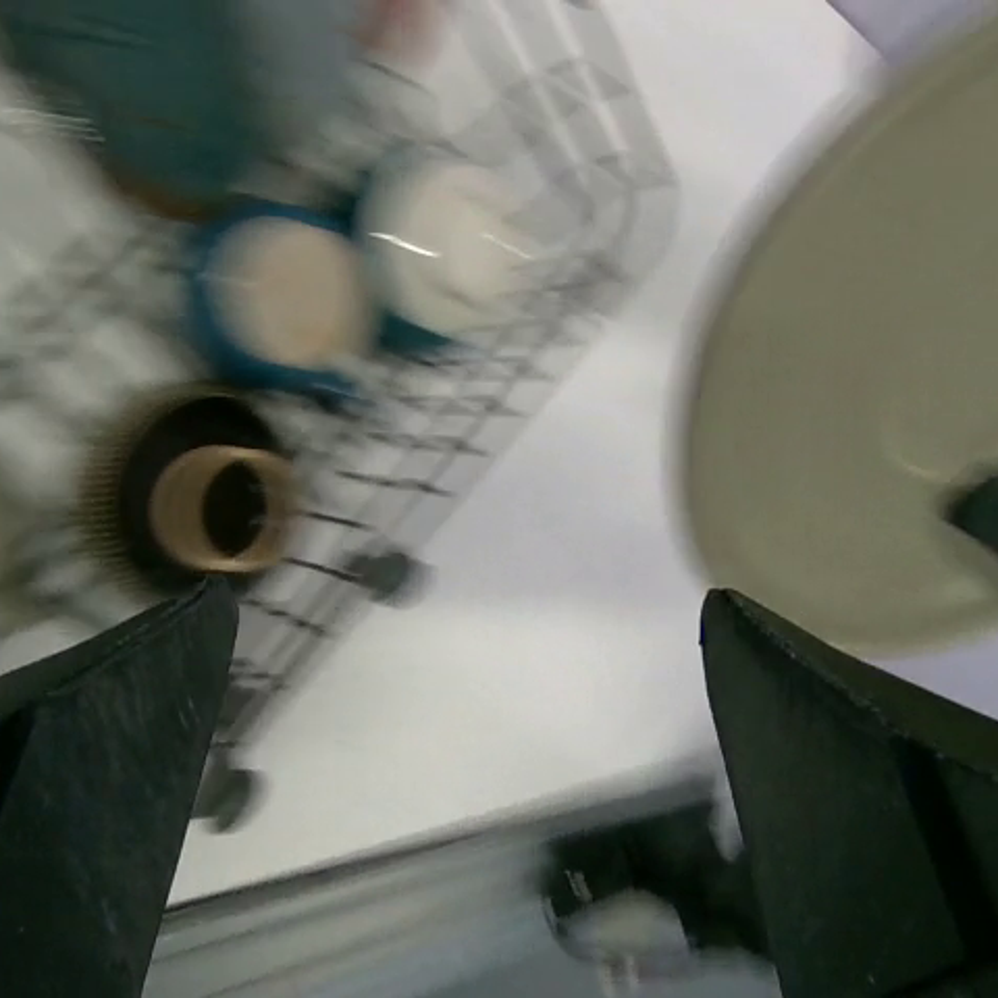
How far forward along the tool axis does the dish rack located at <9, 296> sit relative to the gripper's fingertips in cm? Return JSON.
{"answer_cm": 20.2}

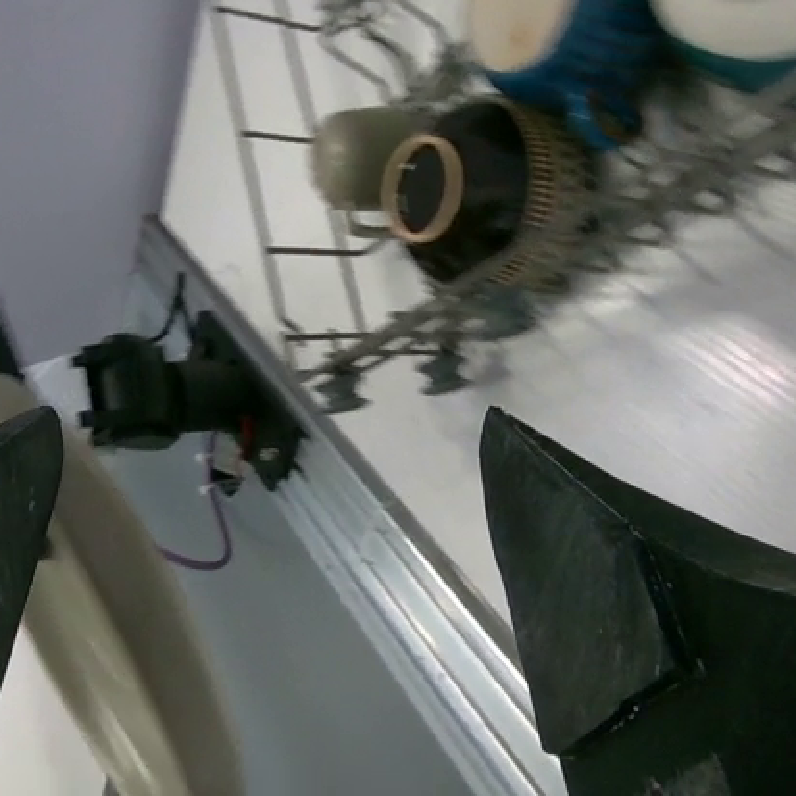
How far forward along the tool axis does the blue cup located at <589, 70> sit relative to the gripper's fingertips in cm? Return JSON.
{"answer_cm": 20.0}

